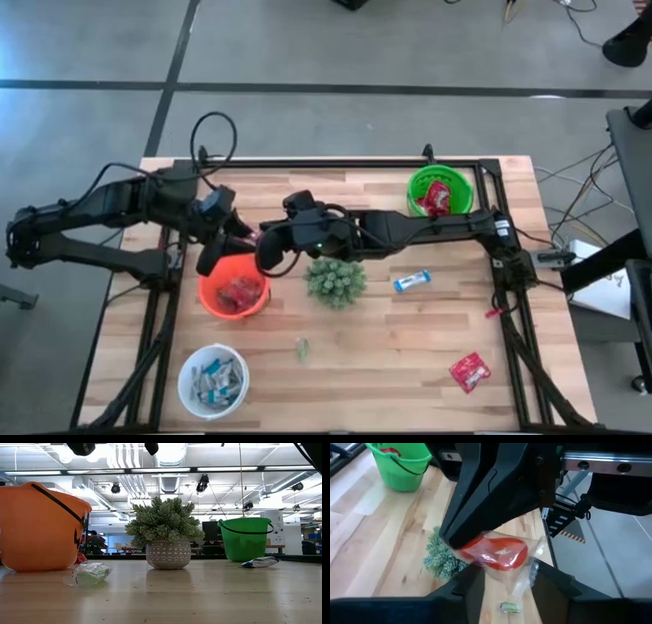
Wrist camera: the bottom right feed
which of the spot at (565, 550) and the spot at (356, 576) does the camera see from farther away
=> spot at (565, 550)
What's the spatial distance between the spot at (441, 567) and the spot at (372, 456)? (in cm) Just the number.
=> 51.9
Of the spot at (584, 452) and the spot at (359, 470), which is a longer way from the camera?
=> spot at (359, 470)
Would the spot at (372, 456) be more than 23 centimeters from the camera in this shot? Write 1 for yes and 0 for no.
=> 1
From this vantage point, how far off is the spot at (441, 567)? (in cm) Just the number.
=> 31.7
Could you estimate how far the spot at (342, 557) is from the camera? (in cm) Just the number.
=> 34.8
